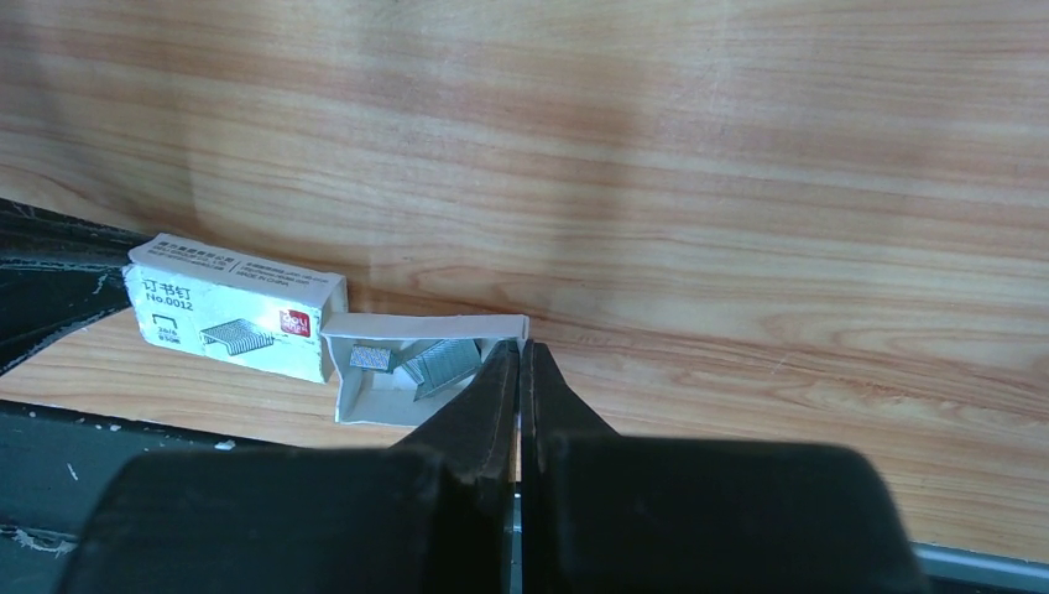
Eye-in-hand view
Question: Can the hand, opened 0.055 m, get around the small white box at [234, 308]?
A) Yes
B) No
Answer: A

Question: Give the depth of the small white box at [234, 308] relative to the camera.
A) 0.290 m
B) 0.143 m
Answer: B

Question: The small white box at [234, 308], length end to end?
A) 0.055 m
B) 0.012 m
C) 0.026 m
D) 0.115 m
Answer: A

